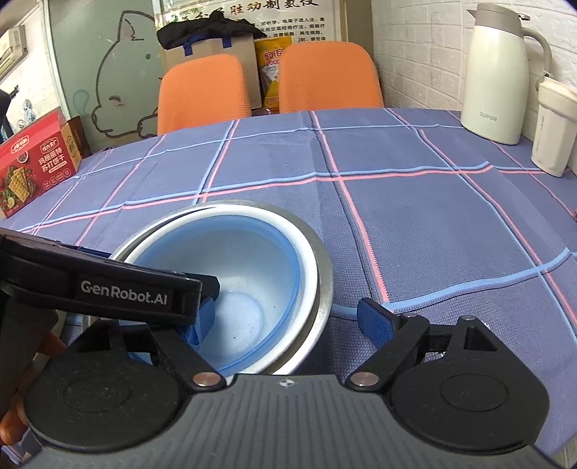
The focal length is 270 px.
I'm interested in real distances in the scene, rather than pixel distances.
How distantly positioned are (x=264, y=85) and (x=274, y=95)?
0.073m

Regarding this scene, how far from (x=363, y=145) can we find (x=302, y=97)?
2.025 feet

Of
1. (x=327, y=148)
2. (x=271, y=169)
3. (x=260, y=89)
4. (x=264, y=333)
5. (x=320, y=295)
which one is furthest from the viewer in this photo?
(x=260, y=89)

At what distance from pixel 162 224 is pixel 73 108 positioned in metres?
1.908

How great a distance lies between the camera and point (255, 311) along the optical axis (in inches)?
5.87

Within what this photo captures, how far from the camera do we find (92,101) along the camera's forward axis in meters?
1.216

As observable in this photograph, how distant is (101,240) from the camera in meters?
0.246

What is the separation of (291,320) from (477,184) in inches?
11.07

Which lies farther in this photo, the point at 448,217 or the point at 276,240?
the point at 448,217

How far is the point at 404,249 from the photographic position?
19.4cm

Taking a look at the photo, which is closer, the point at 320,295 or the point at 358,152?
the point at 320,295

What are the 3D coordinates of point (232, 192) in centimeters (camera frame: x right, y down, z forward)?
(-6.0, -4.5, 28.3)

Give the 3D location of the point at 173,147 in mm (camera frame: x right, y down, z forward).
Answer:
(-204, -157, 434)

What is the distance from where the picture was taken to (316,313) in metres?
0.102

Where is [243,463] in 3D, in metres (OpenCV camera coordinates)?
(-0.007, 0.038, 0.032)

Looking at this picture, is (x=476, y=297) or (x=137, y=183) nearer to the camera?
(x=476, y=297)

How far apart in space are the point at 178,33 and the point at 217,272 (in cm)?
126.6

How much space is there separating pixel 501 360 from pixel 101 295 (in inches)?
4.92

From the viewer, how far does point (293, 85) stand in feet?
2.736

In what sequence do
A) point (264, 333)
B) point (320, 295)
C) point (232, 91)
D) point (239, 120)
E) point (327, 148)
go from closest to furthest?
point (320, 295) → point (264, 333) → point (327, 148) → point (239, 120) → point (232, 91)

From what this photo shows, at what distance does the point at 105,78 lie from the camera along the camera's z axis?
1.137 m

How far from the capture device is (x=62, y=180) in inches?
16.86

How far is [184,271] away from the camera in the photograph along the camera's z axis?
15.6cm
